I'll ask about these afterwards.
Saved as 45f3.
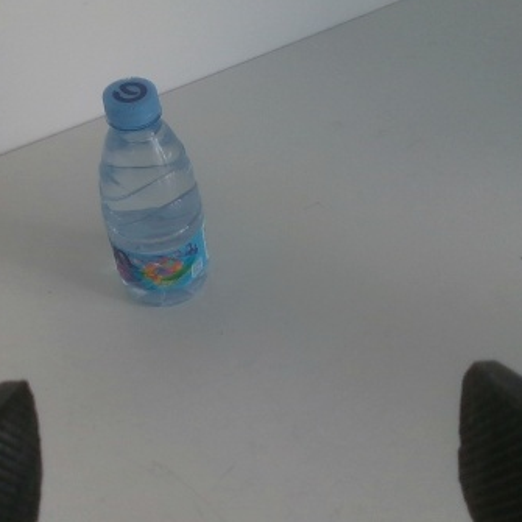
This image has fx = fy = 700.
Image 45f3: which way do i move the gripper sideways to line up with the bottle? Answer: left
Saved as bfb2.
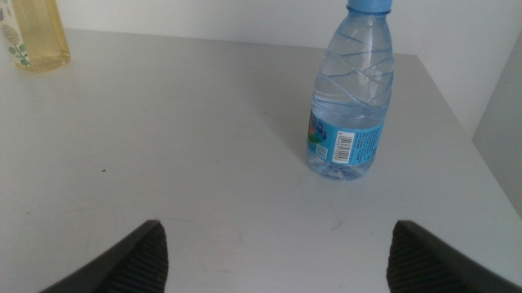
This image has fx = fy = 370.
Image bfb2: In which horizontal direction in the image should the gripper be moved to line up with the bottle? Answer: right
